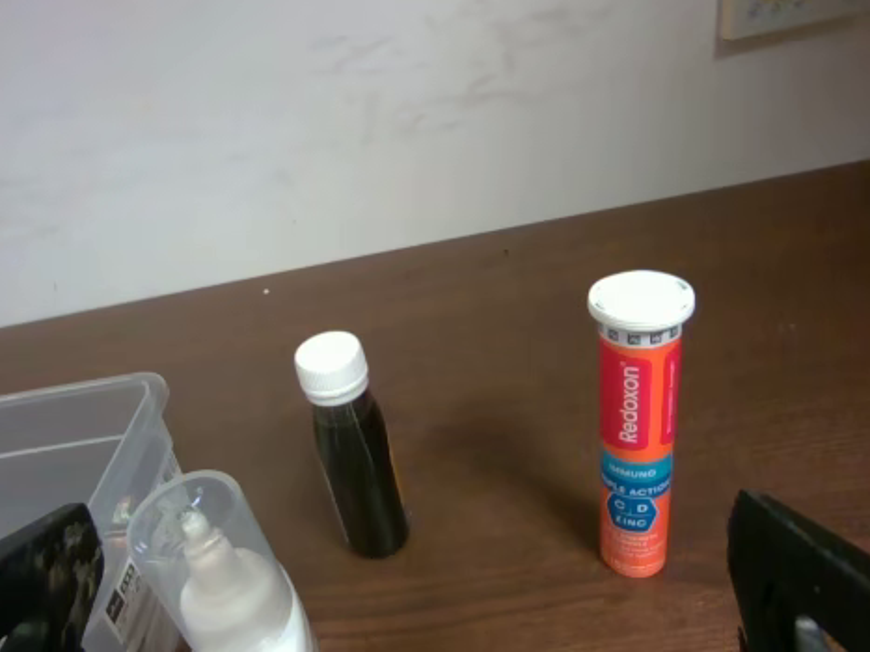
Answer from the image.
If you stood opposite the camera facing the lens, which side is the container at <641, 300> on, right or left? left
Say someone nudges the container at <641, 300> straight away from the middle of the picture. Would it slide right or left? right
